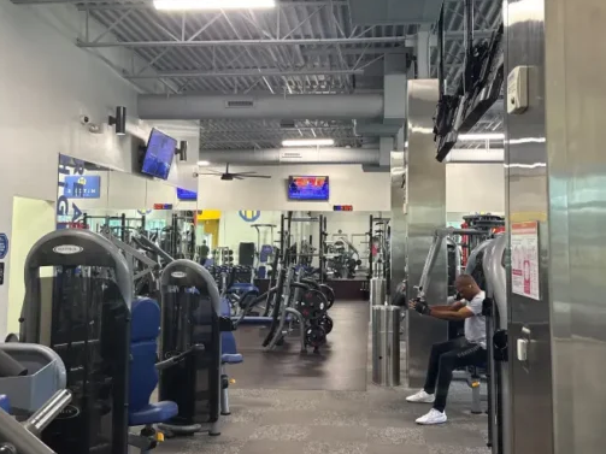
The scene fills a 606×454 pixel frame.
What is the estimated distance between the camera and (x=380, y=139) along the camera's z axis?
14441 millimetres

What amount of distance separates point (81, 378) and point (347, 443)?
2.18 m

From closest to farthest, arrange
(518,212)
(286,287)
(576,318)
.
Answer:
(576,318), (518,212), (286,287)

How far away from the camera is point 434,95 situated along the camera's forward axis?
6.61m

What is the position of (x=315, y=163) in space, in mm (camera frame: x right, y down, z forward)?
(402, -2040, 17764)

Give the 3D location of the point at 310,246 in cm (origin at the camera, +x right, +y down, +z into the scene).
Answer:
(21, 52, 1513)

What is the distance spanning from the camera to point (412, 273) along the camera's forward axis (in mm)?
6482

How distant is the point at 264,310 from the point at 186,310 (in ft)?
20.3

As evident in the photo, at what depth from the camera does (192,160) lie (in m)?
13.6

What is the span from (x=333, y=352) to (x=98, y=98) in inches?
225

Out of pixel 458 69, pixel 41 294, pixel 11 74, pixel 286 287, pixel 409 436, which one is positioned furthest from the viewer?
pixel 458 69

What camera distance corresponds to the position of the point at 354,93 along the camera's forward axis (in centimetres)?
1033

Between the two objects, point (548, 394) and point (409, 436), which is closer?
point (548, 394)

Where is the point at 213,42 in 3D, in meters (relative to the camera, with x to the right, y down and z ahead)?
(-1.25, -2.60, 7.92)

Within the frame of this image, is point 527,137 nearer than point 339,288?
Yes

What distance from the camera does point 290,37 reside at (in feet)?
29.9

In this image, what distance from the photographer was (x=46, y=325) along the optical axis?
3197 mm

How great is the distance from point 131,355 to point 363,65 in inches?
323

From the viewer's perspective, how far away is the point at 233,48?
10.1 metres

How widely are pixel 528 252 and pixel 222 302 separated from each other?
355cm

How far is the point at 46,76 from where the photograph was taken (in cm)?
792

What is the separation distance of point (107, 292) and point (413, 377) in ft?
13.5

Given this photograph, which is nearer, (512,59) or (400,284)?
(512,59)
